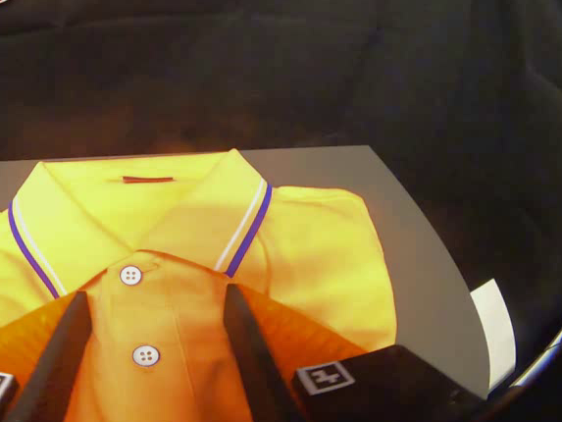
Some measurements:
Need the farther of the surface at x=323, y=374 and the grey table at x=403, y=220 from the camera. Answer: grey table at x=403, y=220
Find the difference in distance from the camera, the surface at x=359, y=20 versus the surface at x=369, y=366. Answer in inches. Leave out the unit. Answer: 18.2
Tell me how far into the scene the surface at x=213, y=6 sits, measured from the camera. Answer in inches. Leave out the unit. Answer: 17.4
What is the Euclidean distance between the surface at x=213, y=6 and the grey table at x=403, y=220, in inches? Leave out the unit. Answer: 19.2
